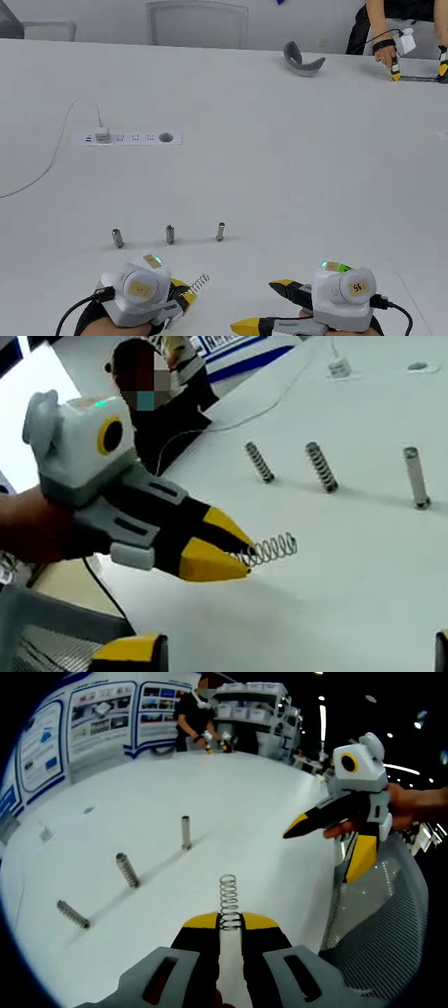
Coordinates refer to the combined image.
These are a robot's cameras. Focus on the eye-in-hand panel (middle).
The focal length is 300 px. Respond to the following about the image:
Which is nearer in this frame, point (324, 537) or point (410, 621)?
point (410, 621)

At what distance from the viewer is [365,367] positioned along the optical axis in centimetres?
53.3

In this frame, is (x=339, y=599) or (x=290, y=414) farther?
(x=290, y=414)

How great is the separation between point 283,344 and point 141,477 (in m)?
3.008

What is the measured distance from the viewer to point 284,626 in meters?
0.216

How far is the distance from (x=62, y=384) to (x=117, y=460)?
4.673 meters

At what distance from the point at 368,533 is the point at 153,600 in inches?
10.13

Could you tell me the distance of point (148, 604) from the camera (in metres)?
0.344

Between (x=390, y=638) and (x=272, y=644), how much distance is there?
0.297ft

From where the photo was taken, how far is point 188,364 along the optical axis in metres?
2.398

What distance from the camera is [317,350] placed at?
2.870 feet

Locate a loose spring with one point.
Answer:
[272, 548]

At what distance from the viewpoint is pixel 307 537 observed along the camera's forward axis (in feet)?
0.897

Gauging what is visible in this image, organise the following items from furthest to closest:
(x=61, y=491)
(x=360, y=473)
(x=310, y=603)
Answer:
(x=360, y=473) > (x=310, y=603) > (x=61, y=491)

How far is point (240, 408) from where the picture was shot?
749 mm

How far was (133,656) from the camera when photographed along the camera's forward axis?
0.321 ft

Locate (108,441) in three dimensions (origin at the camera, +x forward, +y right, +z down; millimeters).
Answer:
(194, -83, -42)

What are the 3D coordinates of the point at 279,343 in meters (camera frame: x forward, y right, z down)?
(2.739, 0.490, -1.669)
